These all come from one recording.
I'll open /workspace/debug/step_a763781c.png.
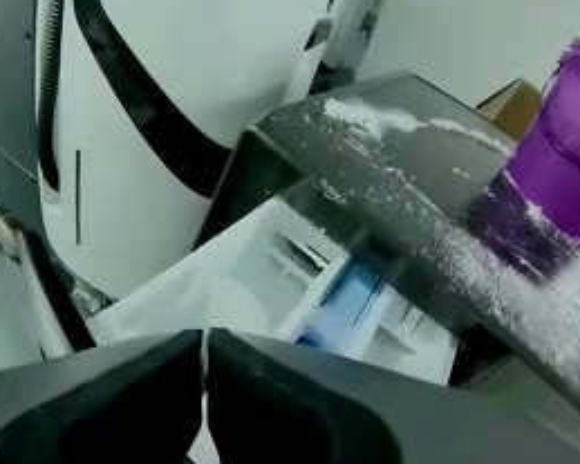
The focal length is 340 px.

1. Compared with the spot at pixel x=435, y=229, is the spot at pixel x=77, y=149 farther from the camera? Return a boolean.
true
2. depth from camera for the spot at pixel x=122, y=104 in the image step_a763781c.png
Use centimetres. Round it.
42 centimetres
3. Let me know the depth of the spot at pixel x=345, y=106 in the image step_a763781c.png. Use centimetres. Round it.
32 centimetres
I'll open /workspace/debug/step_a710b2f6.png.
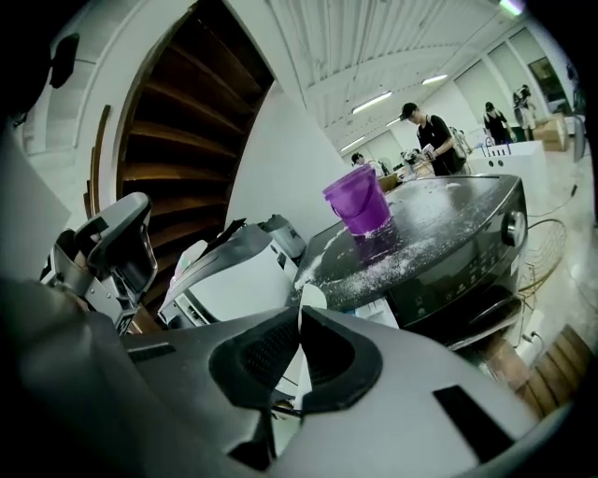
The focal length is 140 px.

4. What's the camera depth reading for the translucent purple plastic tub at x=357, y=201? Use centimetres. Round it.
35 centimetres
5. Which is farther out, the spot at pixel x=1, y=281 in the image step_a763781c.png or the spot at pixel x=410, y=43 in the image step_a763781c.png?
the spot at pixel x=410, y=43 in the image step_a763781c.png
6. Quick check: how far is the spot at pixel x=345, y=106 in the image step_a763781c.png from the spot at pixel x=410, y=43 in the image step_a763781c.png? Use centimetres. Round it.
143 centimetres
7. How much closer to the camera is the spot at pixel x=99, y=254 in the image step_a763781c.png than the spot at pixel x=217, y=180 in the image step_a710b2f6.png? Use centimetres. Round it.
71 centimetres
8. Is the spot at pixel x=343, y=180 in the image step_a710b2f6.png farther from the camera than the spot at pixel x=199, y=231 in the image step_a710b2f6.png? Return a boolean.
false
